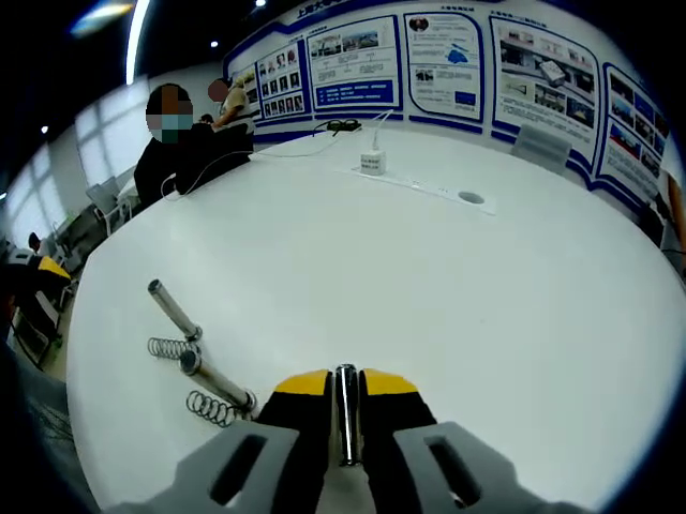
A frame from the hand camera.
Euclidean the surface at (520,216)–the surface at (213,286) (cm): 39.1
depth of the surface at (207,408) (cm): 9.9
d_depth(the surface at (304,119), the surface at (322,323)) (cm): 237.5
